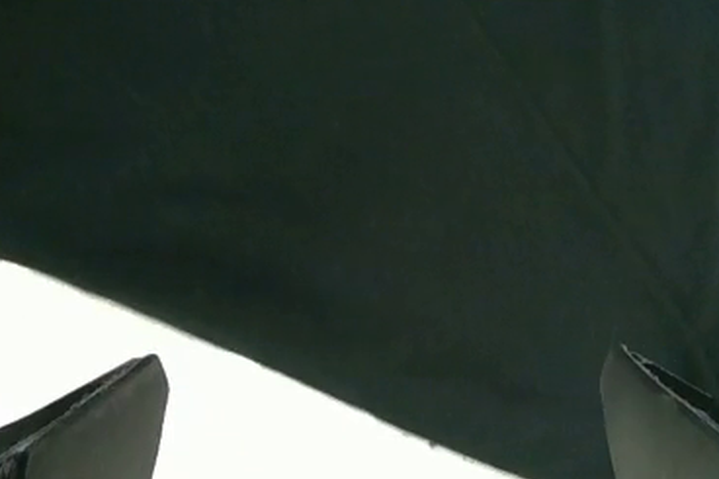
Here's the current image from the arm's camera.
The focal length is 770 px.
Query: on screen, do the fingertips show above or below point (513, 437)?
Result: In the image, the fingertips are above point (513, 437).
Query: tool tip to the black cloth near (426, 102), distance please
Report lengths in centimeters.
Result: I estimate 13.4 cm.
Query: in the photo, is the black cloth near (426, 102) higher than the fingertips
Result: Yes.
